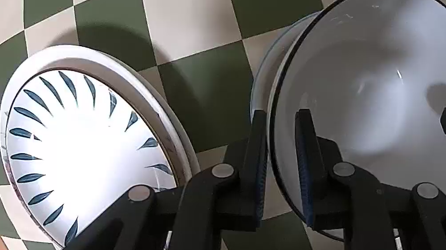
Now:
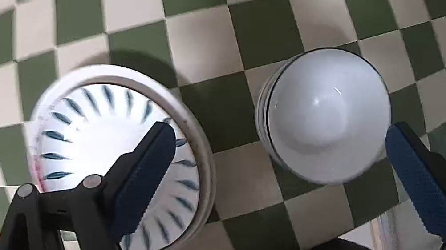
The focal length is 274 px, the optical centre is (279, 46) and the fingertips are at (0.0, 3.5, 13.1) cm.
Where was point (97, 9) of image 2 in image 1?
out of view
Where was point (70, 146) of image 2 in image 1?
[38, 144]
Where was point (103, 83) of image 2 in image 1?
[58, 69]
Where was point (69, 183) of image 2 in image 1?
[44, 187]
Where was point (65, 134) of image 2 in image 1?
[32, 131]
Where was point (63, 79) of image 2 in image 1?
[23, 67]
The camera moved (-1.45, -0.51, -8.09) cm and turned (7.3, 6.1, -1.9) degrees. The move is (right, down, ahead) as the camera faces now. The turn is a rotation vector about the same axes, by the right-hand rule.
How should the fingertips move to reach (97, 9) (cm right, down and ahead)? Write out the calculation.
In image 1: out of view, so can't triangulate
Depth by eye: about 26.2 cm
Right of the camera: about -21.0 cm
Down from the camera: about -4.2 cm
From the fingertips = (right, down, depth) - fingertips = (-21.0, -4.2, 26.2) - (0.0, 3.5, 13.1) = (-21.0, -7.7, 13.1) cm
Would the fingertips close on that exact spot? no
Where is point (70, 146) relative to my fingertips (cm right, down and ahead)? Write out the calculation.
In image 1: (38, 144)
Lens distortion: too large to triangulate
Depth by eye: about 20.4 cm
Right of the camera: about -21.4 cm
Down from the camera: about 10.2 cm
From the fingertips = (right, down, depth) - fingertips = (-21.4, 10.2, 20.4) - (0.0, 3.5, 13.1) = (-21.4, 6.7, 7.3) cm
Would the fingertips close on that exact spot? no
